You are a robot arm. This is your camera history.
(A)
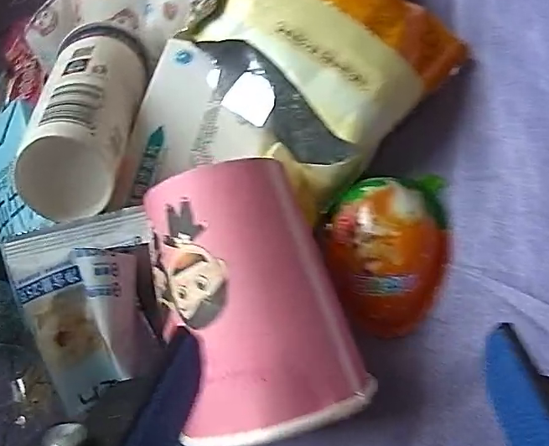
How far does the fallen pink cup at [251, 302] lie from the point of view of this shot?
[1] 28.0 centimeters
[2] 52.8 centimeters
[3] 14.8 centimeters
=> 3
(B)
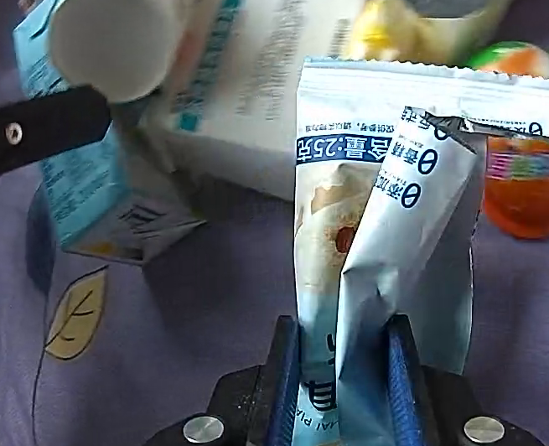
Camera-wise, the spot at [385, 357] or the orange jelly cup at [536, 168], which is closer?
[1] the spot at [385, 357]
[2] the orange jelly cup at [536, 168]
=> 1
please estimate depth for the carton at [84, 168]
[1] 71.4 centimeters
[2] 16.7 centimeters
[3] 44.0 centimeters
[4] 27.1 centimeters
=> 2
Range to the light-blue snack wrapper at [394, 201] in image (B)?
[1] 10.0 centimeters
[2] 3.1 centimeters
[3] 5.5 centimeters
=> 1
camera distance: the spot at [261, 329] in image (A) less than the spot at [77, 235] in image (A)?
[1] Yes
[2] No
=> 1
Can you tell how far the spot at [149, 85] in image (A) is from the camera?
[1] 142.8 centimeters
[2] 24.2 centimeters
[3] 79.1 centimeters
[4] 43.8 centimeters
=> 2
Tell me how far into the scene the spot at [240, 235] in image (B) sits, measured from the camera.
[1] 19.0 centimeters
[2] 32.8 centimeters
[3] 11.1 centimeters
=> 1
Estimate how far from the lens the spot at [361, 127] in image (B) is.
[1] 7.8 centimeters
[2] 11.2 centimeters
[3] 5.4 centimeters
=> 2
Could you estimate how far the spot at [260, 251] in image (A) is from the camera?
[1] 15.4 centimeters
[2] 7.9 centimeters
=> 1
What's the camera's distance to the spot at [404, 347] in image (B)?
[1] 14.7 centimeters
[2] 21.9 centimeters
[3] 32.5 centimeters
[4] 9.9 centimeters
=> 4
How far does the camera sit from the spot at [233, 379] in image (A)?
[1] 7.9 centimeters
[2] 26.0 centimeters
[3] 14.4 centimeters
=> 3
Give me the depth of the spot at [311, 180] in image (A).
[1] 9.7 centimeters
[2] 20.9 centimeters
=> 2
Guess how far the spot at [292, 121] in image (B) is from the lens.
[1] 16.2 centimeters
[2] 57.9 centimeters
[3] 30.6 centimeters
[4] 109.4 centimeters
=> 1
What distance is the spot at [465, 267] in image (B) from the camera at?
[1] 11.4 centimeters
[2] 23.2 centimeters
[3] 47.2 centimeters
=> 1
